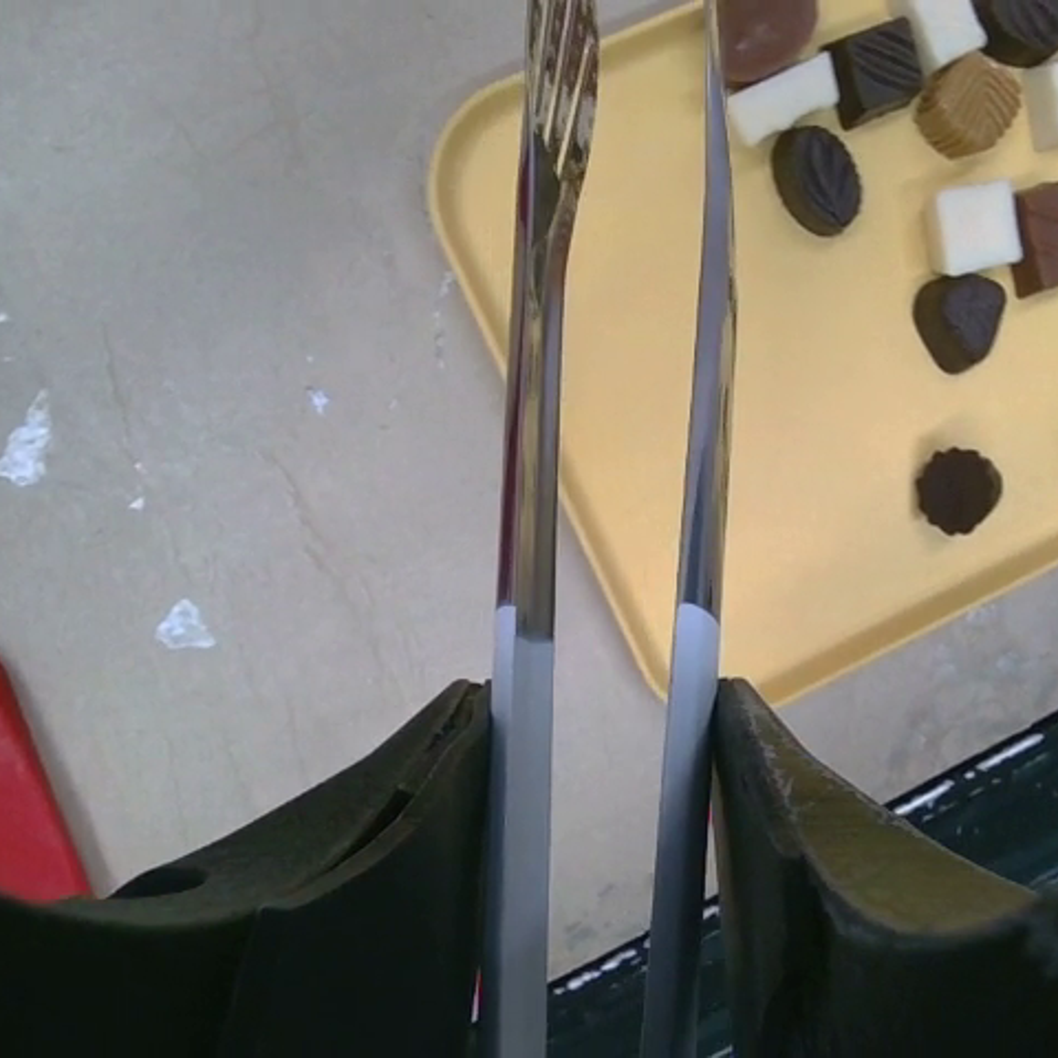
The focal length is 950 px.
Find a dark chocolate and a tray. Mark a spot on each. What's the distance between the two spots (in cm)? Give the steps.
Dark chocolate: at (962, 298), depth ≈ 31.1 cm
Tray: at (845, 574), depth ≈ 34.1 cm
Offset in the image plane ≈ 9.7 cm
Depth offset = 34.1 - 31.1 = 3.0 cm
Straight-line distance = sqrt(offset in the image plane^2 + depth offset^2) = sqrt(9.7^2 + 3.0^2) = 10.2 cm
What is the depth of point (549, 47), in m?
0.15
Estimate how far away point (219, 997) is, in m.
0.05
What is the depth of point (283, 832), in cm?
8.4
